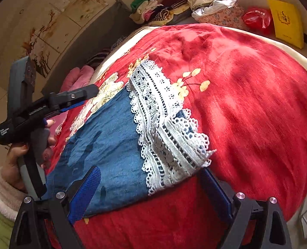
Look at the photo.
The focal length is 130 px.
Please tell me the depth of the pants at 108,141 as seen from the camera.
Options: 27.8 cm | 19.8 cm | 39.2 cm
19.8 cm

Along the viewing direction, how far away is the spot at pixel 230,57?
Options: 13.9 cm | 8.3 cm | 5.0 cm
13.9 cm

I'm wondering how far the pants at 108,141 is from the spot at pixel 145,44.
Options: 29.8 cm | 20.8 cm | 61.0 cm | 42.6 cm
42.6 cm

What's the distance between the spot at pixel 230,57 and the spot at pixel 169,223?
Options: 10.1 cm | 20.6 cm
20.6 cm

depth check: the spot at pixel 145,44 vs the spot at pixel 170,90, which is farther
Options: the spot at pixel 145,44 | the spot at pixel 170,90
the spot at pixel 145,44

